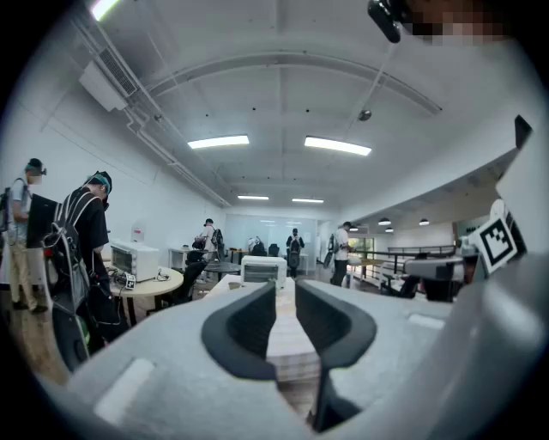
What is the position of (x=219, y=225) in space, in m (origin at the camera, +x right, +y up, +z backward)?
(-2.711, -0.350, -5.445)

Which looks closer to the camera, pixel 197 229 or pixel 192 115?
pixel 192 115

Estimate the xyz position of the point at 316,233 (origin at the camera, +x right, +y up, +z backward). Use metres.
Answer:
(1.656, -0.703, -5.693)

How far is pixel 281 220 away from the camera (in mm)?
5730

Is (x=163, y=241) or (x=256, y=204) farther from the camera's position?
(x=256, y=204)

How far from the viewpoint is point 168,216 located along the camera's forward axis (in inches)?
110.72

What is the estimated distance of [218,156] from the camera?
363.3 cm

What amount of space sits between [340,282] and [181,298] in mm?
3118

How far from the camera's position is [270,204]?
5885 mm

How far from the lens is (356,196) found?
4.48 m

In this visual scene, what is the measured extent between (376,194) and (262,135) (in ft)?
12.11

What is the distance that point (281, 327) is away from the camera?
54.9 centimetres

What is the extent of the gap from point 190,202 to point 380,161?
614.2 cm

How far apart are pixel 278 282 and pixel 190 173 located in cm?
338.8

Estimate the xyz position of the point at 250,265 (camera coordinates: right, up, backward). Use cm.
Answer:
(-27.4, -43.9, -112.2)

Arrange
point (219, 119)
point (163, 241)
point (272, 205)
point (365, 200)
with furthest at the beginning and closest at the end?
point (272, 205) → point (365, 200) → point (163, 241) → point (219, 119)

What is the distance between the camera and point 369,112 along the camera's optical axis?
120.9cm

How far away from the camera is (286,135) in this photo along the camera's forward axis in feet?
9.28

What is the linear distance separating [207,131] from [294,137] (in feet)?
7.15

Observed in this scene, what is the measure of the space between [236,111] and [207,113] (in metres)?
0.65

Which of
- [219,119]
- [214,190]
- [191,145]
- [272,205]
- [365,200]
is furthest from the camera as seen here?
[272,205]

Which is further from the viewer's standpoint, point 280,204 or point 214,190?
point 280,204

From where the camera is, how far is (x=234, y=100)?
1.88 m
